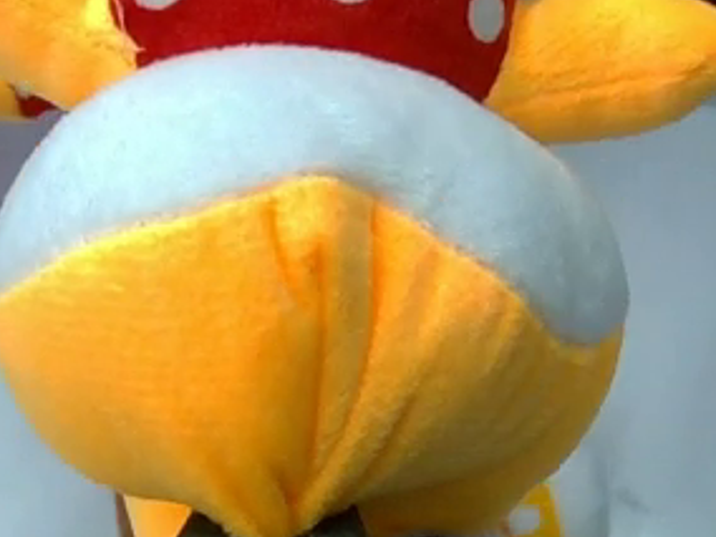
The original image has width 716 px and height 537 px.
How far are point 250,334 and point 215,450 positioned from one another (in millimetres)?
13

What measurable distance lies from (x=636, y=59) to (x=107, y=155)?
85 mm

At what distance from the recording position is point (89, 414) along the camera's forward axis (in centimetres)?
11.4

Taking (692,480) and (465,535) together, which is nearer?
(465,535)

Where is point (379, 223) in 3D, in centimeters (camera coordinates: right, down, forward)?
(0.2, -0.5, 11.2)

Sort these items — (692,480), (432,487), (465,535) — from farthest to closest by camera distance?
(692,480)
(465,535)
(432,487)

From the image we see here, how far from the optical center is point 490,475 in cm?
13.4

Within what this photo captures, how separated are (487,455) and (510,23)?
68 millimetres

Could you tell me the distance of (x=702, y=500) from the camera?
611 mm

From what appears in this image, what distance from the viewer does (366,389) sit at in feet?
0.362

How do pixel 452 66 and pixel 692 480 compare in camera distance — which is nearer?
pixel 452 66

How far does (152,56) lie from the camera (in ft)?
0.462

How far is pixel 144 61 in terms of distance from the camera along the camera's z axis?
0.465ft

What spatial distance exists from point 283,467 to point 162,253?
27 mm

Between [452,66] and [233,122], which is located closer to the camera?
[233,122]

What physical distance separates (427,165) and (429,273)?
1.3 centimetres

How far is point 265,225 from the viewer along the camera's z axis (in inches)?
4.21

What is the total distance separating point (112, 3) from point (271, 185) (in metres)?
0.052

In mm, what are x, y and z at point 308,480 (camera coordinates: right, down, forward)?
(-6, 24, 109)

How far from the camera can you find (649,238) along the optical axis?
0.748m

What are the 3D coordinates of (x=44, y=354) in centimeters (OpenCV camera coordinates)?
(-3.7, 1.0, 11.4)

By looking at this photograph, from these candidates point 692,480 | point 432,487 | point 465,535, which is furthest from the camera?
point 692,480

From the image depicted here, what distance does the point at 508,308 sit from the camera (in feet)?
0.382
